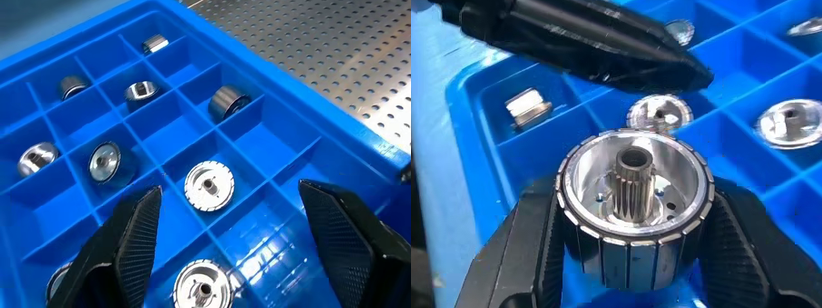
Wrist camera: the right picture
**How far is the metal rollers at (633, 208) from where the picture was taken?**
Around 8.3 cm

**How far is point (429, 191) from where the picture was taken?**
Around 22.6 cm

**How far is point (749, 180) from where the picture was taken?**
Around 18.0 cm

